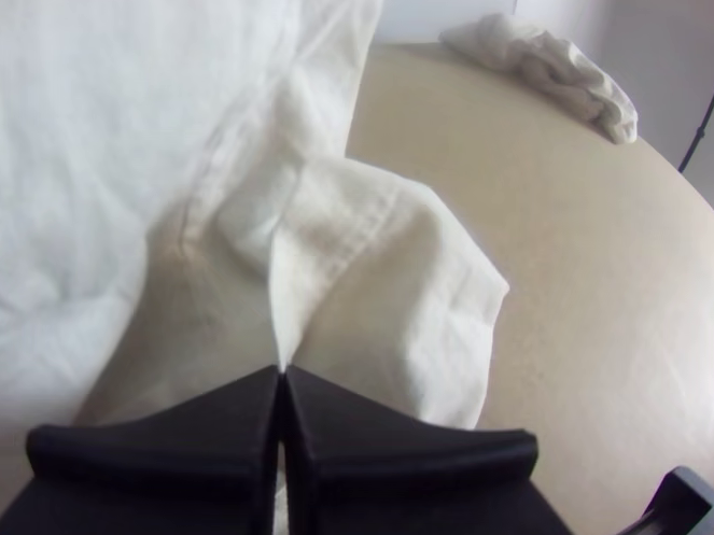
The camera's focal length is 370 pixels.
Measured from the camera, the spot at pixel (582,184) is 27 cm away.
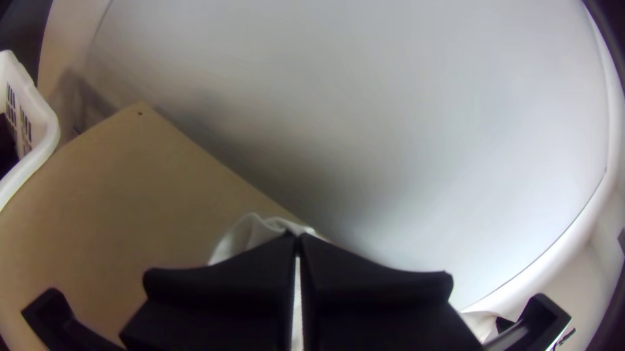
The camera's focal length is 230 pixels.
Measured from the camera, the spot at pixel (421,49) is 30 cm away.
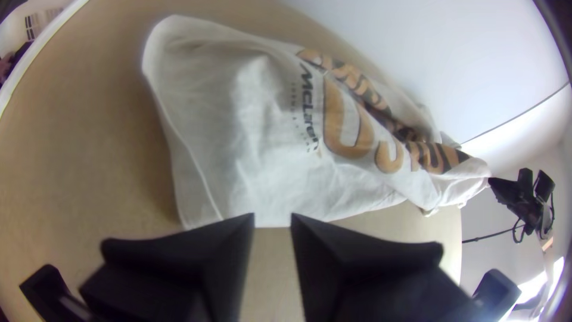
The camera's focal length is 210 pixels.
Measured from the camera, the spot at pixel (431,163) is 24 cm away.
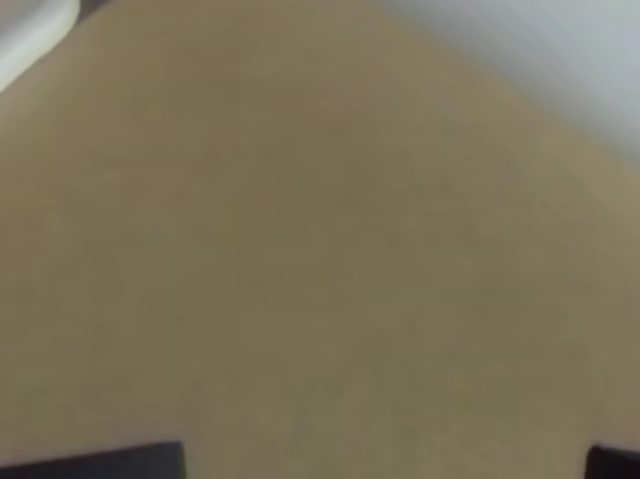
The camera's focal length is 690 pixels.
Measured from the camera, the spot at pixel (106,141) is 32 cm away.
